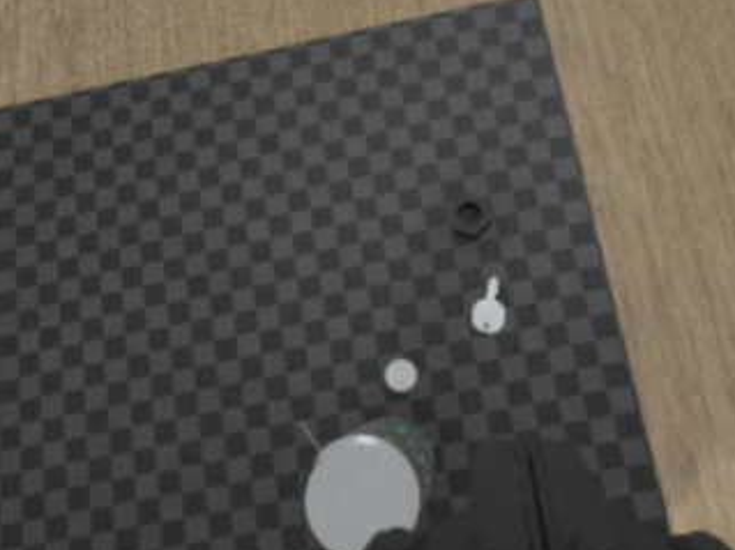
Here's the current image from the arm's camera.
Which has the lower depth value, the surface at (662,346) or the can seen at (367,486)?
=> The can seen at (367,486)
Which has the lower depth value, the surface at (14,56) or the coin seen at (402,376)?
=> The coin seen at (402,376)
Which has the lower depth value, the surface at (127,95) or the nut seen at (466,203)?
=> The nut seen at (466,203)
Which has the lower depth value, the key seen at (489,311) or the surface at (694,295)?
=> The key seen at (489,311)
